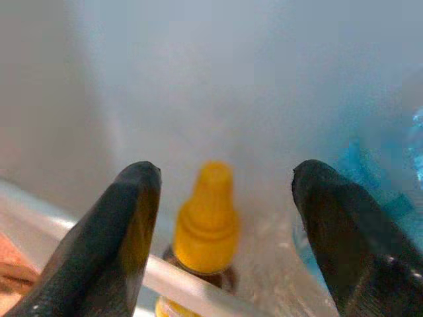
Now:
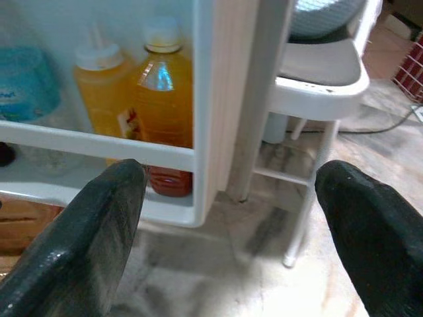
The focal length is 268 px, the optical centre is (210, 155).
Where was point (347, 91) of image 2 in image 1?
out of view
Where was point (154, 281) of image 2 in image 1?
out of view
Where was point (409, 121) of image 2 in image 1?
out of view
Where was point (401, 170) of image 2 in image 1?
out of view
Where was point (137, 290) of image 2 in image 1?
out of view
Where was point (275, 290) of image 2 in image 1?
out of view
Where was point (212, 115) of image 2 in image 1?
out of view
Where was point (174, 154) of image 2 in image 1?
out of view
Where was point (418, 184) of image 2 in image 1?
out of view
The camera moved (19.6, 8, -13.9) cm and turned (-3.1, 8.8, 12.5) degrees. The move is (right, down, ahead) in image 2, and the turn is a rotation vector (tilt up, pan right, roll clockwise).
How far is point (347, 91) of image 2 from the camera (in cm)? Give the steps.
In image 1: out of view, so can't triangulate
Depth ≈ 31.9 cm
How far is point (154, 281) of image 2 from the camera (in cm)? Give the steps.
In image 1: out of view, so can't triangulate
Depth ≈ 58.8 cm
